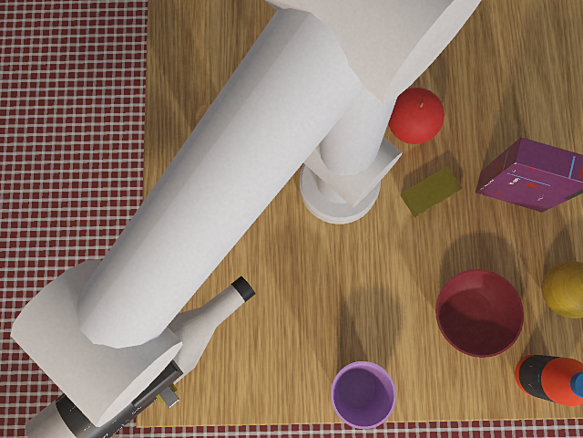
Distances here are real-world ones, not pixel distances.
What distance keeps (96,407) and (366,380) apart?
483 millimetres

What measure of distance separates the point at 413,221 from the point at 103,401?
56.9 cm

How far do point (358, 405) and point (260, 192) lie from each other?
548mm

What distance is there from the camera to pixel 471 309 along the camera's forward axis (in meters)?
0.849

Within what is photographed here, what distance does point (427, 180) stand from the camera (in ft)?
2.842

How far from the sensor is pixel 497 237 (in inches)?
34.33

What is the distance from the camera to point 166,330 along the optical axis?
471 millimetres

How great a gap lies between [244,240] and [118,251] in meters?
0.467

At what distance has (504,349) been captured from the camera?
2.604 feet

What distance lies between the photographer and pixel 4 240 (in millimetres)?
1541

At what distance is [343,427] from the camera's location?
1444 millimetres

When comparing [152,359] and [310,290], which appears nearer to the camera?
[152,359]

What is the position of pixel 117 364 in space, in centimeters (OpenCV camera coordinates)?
(-12.9, 10.8, 43.0)

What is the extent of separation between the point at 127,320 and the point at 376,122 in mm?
256

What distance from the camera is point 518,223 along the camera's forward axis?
0.876 metres

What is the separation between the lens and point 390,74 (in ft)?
0.994

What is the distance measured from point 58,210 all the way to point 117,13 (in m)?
0.589

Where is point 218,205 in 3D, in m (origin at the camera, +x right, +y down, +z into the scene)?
(-0.047, -0.008, 0.369)

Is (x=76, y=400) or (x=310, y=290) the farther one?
(x=310, y=290)

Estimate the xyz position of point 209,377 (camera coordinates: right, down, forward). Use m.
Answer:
(-0.119, 0.229, 0.839)
